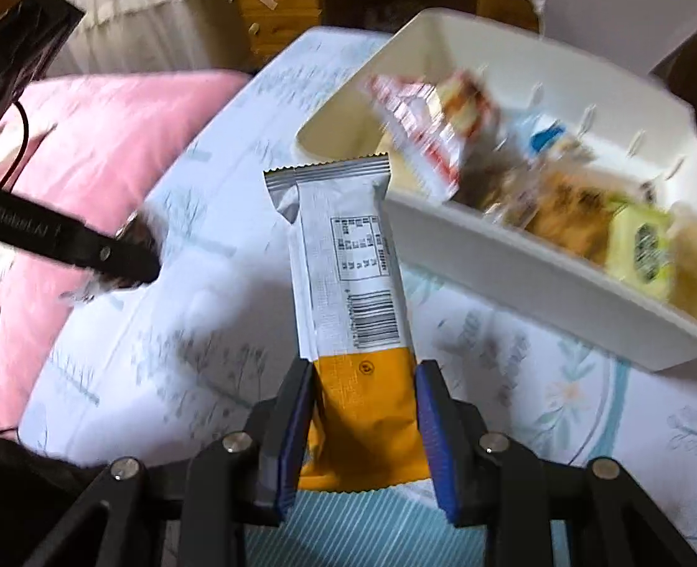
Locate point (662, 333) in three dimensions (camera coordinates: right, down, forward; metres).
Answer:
(0.177, 0.030, 0.161)

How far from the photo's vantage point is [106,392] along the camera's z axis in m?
0.26

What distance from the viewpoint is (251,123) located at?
1.225 ft

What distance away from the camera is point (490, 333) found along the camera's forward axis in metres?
0.25

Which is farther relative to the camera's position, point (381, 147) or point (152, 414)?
point (381, 147)

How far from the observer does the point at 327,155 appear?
25.5 centimetres

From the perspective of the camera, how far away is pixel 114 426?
243mm

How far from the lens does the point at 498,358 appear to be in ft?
0.78

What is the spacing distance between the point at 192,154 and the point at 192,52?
119.6 centimetres

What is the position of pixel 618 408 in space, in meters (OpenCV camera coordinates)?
(0.189, 0.090, 0.209)

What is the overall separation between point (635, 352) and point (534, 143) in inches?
7.61

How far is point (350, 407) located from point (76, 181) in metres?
0.73

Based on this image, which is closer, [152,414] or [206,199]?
[152,414]

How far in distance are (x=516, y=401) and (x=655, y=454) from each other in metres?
0.13

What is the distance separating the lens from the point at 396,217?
8.46 inches

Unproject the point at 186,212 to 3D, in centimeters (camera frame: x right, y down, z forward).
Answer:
(-15.0, -6.5, 32.6)

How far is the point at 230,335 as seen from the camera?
0.882ft

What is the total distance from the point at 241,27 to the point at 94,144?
1.00 m

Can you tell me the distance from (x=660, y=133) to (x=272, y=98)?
41.7 centimetres

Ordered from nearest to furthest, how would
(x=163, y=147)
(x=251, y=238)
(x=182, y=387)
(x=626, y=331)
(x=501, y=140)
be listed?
(x=626, y=331) → (x=501, y=140) → (x=182, y=387) → (x=251, y=238) → (x=163, y=147)

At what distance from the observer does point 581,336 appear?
0.734 ft

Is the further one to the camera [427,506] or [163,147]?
[163,147]

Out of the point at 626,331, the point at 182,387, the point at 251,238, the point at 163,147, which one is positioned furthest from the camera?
the point at 163,147
